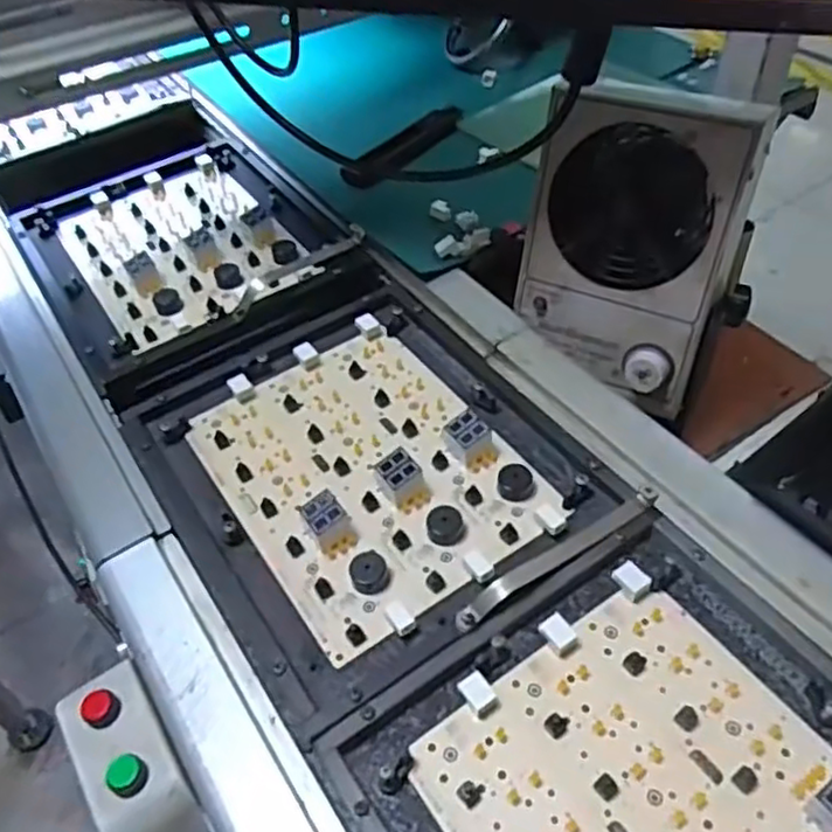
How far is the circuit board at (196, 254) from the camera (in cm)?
66.4
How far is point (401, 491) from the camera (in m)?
0.474
